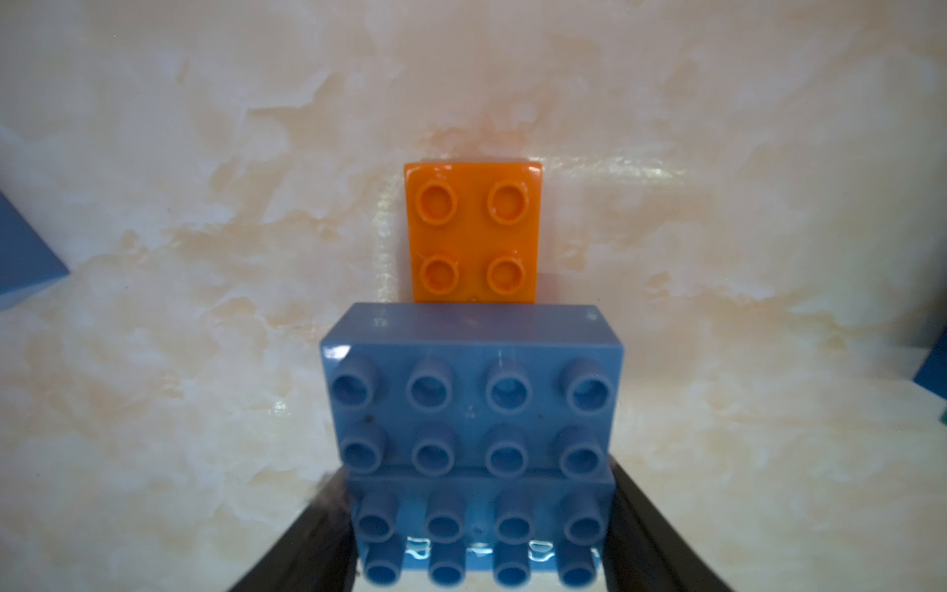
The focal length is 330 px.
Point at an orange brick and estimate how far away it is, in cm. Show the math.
Location: (474, 230)
Edge pixels: (409, 232), (538, 232)
Span in the image = 538 - 409 = 129 px
Actual span ~ 3.3 cm
Distance = focal length * actual span / span in the image = 330 * 3.3 / 129 = 8.4 cm
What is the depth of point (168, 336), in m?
0.115
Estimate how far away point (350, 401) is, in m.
0.072
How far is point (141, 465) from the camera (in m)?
0.135
